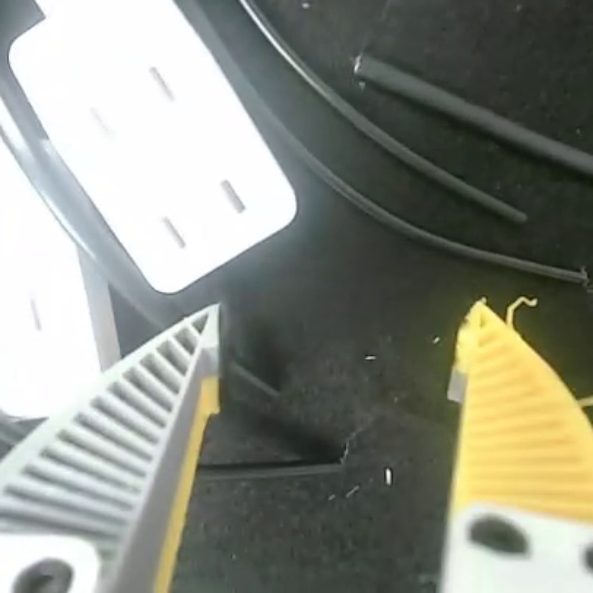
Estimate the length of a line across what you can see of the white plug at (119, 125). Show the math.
Actual size ≈ 3.3 cm
Endpoints: (63, 160), (218, 66)
Apparent size = √((218 − 63)² + (160 − 66)²) = 181 px
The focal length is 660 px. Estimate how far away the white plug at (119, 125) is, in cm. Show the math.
Depth = focal length × actual size ÷ apparent size = 660 × 3.3 ÷ 181 = 12.0 cm
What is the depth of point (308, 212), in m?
0.14
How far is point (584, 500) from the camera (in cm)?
8.3
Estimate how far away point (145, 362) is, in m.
0.11
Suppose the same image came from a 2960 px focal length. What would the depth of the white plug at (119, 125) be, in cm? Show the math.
Depth = focal length × actual size ÷ apparent size = 2960 × 3.3 ÷ 181 = 54.0 cm
